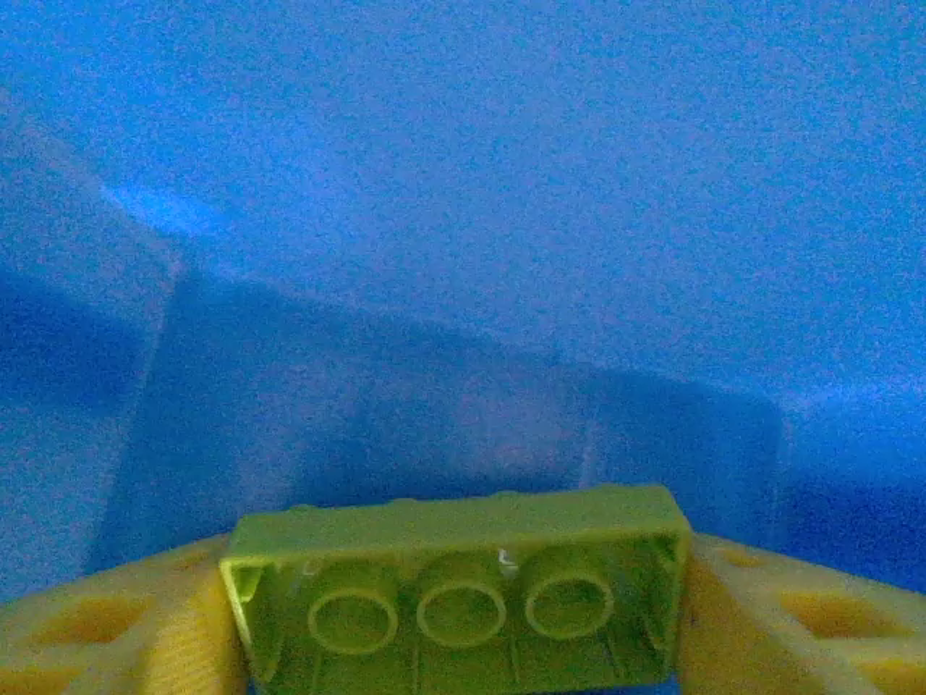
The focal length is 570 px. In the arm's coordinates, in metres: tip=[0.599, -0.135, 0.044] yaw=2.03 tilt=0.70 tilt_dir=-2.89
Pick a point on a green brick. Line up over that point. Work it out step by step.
Green brick: at (507, 592)
Where the gripper would land: (459, 564)
Error right in the picture ≈ 0.007 m
Error up in the picture ≈ -0.004 m
Picture right, in the arm's axes = (cos(yaw), sin(yaw)) = (cos(2.03), sin(2.03)) = (-0.443, 0.896)
Picture up, in the arm's axes = (-sin(yaw), cos(yaw)) = (-0.896, -0.443)
Move = error right × picture right + error up × picture up = 0.007 × (-0.443, 0.896) + (-0.004) × (-0.896, -0.443) = (0.000, 0.008) m
New position = tip + move = (0.599, -0.135) + (0.000, 0.008) = (0.599, -0.127) m
Distance to move = √(0.000² + 0.008²) = 0.008 m
Lined up already (within 0.02 m)? 0.008 < 0.02, so yes
